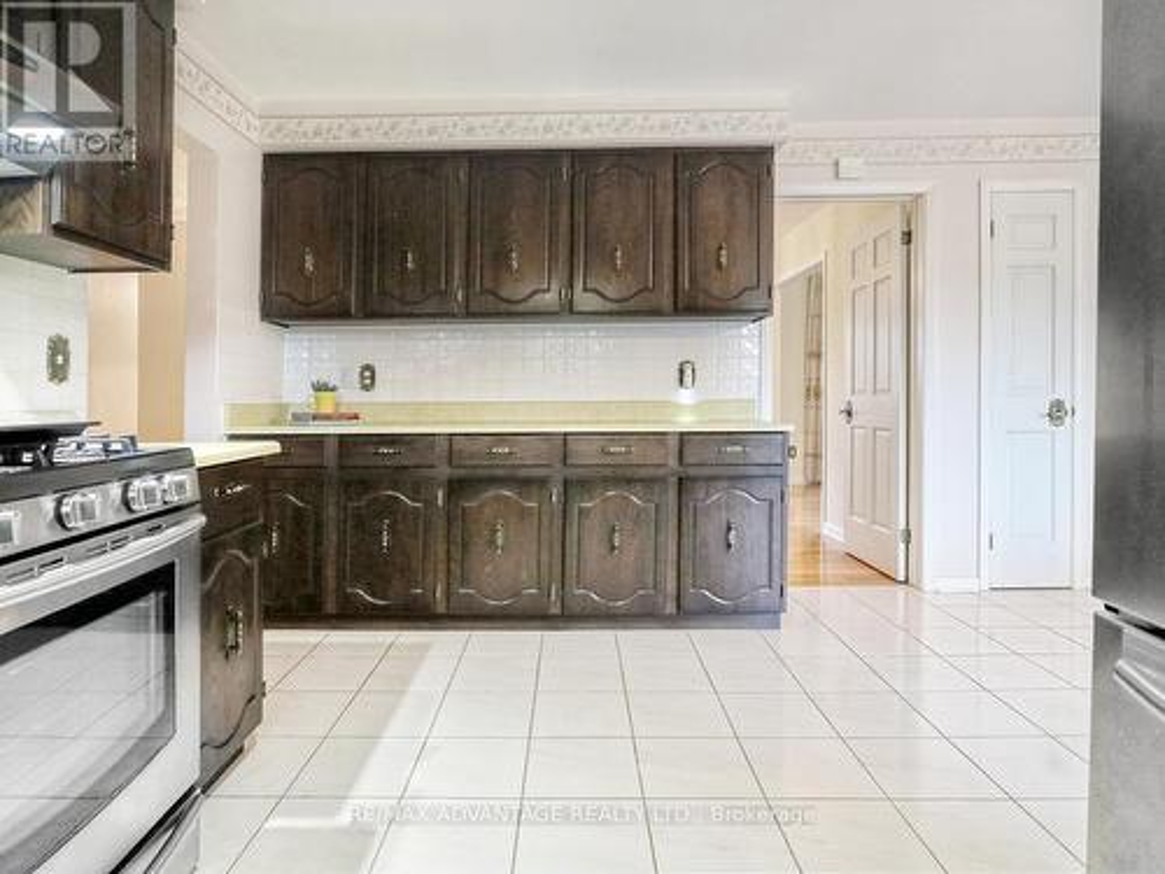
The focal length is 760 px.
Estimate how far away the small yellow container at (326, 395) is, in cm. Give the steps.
Opposite edges: (324, 380), (324, 414)
Actual size ≈ 17.1 cm
Size in the image = 414 - 380 = 34 px
Distance = focal length · actual size / size in the image = 760 · 17.1 / 34 = 382.2 cm
